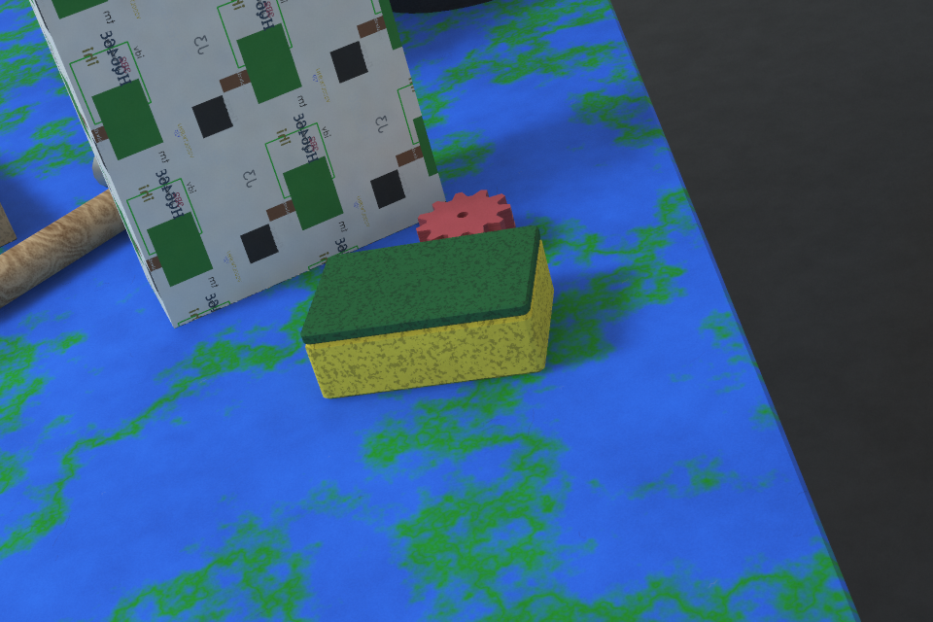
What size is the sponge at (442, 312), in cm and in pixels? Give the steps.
Actual span ≈ 11.4 cm
Endpoints: (300, 334), (552, 296)
Span in pixels = √((552 - 300)² + (334 - 296)²) = 255 px
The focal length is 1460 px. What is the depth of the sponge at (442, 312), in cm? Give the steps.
Distance = focal length · actual span / span in pixels = 1460 · 11.4 / 255 = 65.3 cm
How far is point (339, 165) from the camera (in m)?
0.729
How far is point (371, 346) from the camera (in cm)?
62.4
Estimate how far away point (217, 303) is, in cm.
73.4
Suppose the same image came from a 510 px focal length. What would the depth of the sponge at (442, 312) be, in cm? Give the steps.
Distance = focal length · actual span / span in pixels = 510 · 11.4 / 255 = 22.8 cm
